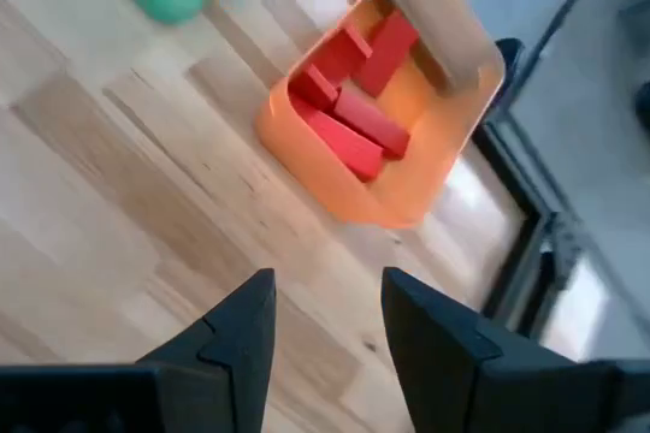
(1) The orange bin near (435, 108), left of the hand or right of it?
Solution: right
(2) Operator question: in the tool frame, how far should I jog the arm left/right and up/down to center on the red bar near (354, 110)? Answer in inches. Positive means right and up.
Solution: (1.3, 1.1)
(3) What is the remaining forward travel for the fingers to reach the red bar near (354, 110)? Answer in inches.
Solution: 8.5
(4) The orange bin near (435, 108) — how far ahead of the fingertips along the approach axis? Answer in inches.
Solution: 10.9
